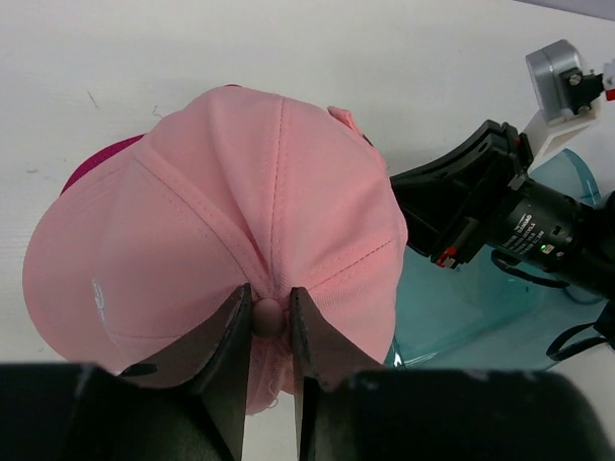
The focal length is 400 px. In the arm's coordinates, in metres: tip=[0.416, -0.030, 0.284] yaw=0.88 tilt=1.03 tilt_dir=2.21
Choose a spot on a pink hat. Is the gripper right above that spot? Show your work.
Pink hat: at (257, 187)
Going straight down, the gripper lands at: (275, 293)
Gap right in the image ≈ -0.009 m
Gap up in the image ≈ 0.039 m
Image right, in the arm's axes = (cos(yaw), sin(yaw)) = (cos(0.88), sin(0.88)) = (0.637, 0.771)
Image up, in the arm's axes = (-sin(yaw), cos(yaw)) = (-0.771, 0.637)
Move = gap right · image right + gap up · image up = -0.009 · (0.637, 0.771) + 0.039 · (-0.771, 0.637) = (-0.036, 0.018) m
Goal = tip + move = (0.416, -0.030) + (-0.036, 0.018) = (0.380, -0.012) m
Length of the move = √((-0.036)² + 0.018²) = 0.040 m
Lined up (within 0.02 m)? 0.040 ≥ 0.02, so no
